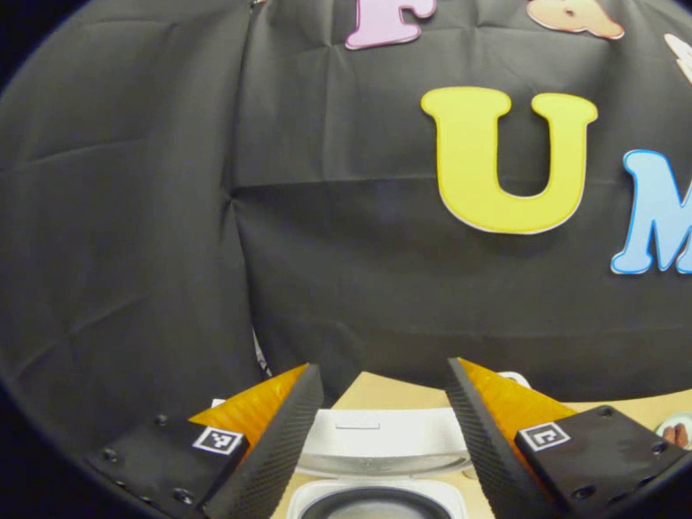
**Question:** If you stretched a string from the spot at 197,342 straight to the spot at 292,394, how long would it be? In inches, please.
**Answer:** 28.5in

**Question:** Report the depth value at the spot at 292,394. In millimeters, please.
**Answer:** 123mm

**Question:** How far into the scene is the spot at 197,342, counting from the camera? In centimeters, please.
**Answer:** 69.5cm

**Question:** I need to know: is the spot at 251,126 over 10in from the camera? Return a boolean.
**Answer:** True

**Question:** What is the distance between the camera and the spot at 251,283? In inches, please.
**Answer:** 33.6in

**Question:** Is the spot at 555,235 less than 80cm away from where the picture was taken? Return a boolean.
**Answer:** True

